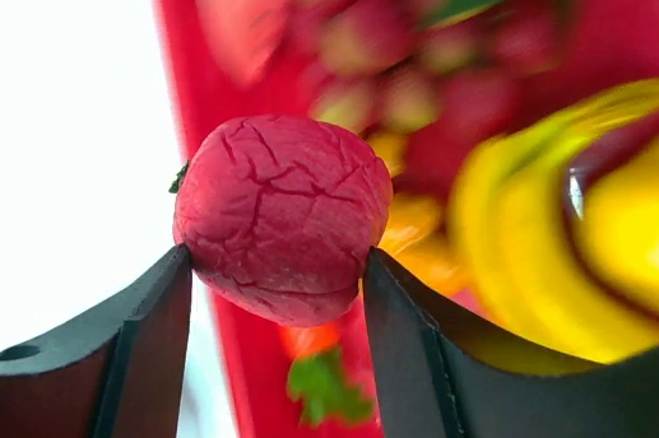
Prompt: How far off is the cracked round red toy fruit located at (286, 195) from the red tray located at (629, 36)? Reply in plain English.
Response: A string stretched from the red tray located at (629, 36) to the cracked round red toy fruit located at (286, 195) would measure 21.2 centimeters.

